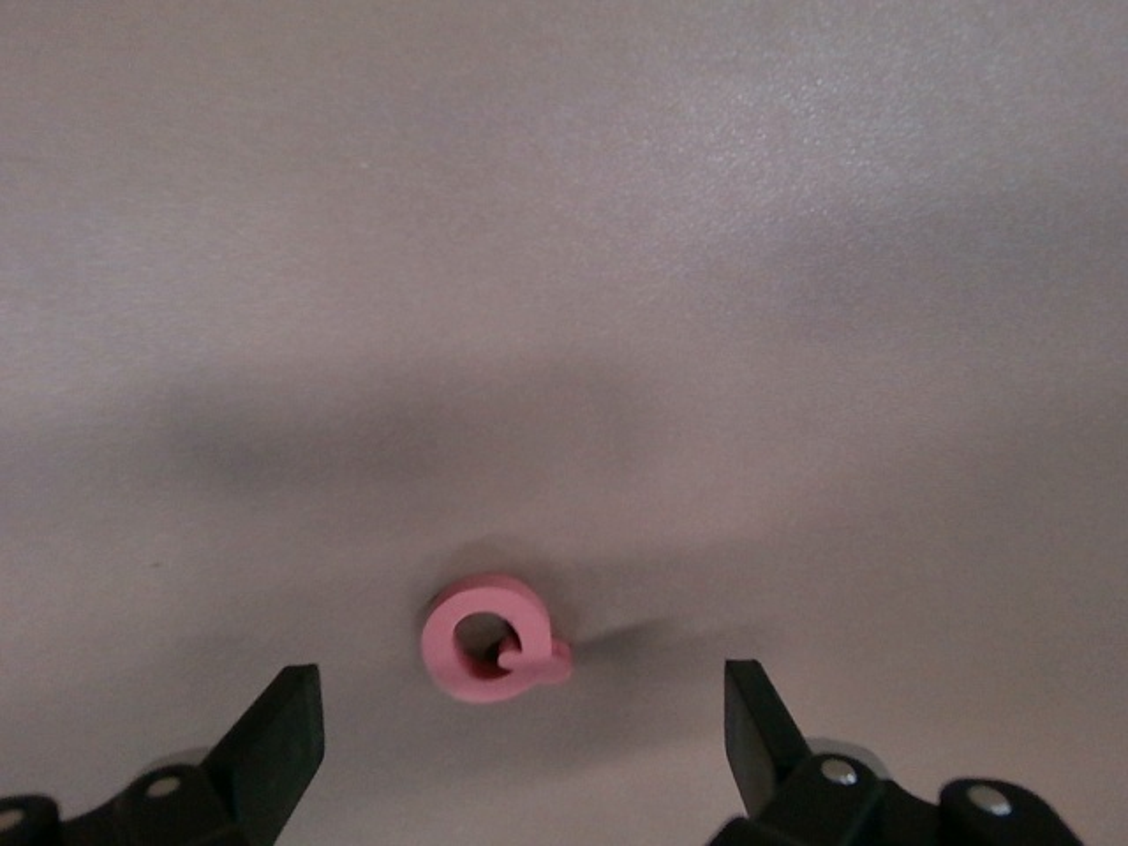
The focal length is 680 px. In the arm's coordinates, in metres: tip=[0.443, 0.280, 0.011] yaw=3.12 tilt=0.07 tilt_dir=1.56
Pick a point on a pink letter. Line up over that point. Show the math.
Pink letter: at (492, 640)
Going straight down, the gripper lands at: (524, 656)
Offset right in the picture ≈ -0.008 m
Offset up in the picture ≈ 0.001 m
Picture right, in the arm's axes = (cos(yaw), sin(yaw)) = (cos(3.12), sin(3.12)) = (-1.000, 0.022)
Picture up, in the arm's axes = (-sin(yaw), cos(yaw)) = (-0.022, -1.000)
Move = offset right × picture right + offset up × picture up = -0.008 × (-1.000, 0.022) + 0.001 × (-0.022, -1.000) = (0.008, -0.001) m
Goal = tip + move = (0.443, 0.280) + (0.008, -0.001) = (0.451, 0.279) m
Length of the move = √(0.008² + (-0.001)²) = 0.008 m
Already lined up (within 0.02 m)? 0.008 < 0.02, so yes
